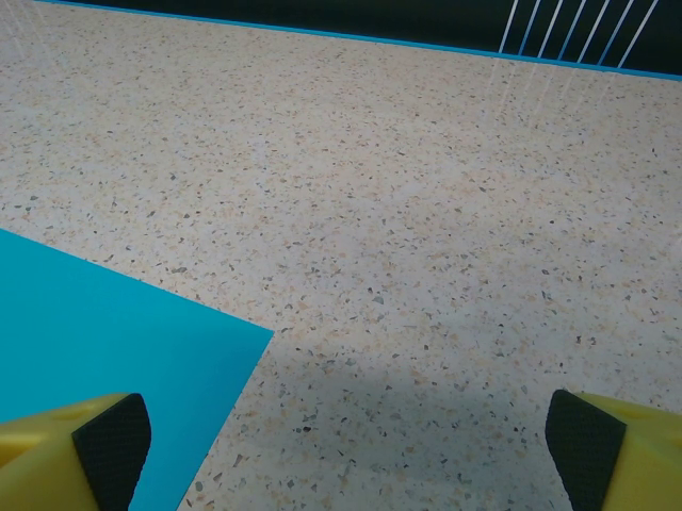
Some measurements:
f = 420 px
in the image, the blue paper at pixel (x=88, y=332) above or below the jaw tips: above
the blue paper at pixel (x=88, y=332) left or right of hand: left
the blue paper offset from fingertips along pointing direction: 85 mm
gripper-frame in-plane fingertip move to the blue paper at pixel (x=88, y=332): left 117 mm / down 41 mm
